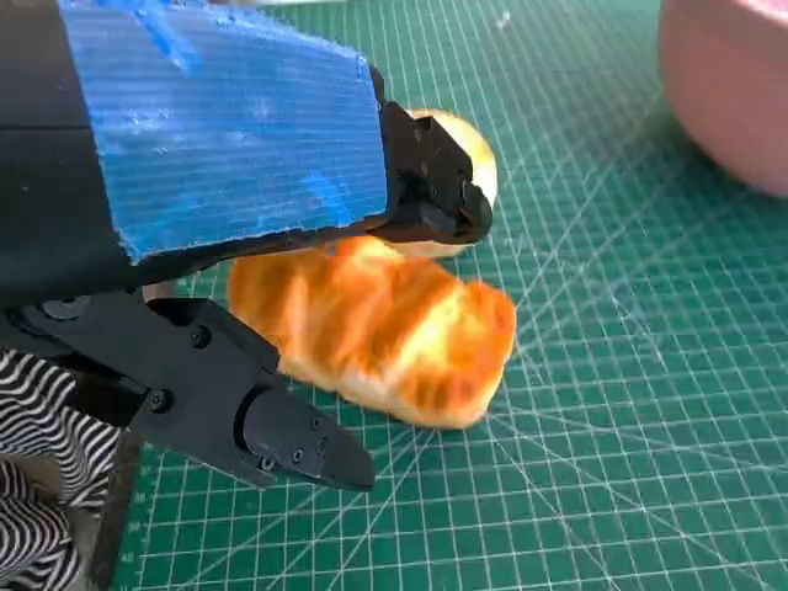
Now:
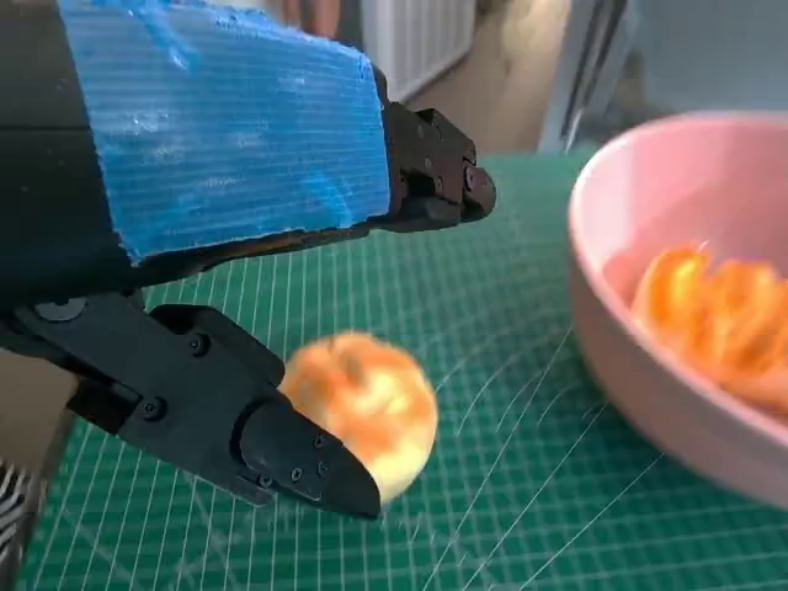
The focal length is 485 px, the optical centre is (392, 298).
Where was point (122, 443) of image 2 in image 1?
hidden
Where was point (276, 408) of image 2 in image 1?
on the gripper
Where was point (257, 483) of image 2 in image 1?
on the gripper
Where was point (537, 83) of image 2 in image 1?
out of view
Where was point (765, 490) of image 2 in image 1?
out of view
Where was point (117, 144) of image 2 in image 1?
on the gripper
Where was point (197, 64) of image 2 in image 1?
on the gripper
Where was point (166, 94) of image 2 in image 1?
on the gripper
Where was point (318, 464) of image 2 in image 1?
on the gripper
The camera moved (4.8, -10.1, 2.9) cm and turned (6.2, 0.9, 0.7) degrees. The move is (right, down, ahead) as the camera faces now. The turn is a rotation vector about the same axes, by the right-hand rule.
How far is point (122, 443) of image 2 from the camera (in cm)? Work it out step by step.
In image 1: hidden, so can't triangulate
Depth by eye: about 23.5 cm
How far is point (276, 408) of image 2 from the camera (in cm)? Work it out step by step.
In image 1: it moves with the camera, so can't triangulate
Depth by eye: about 9.2 cm
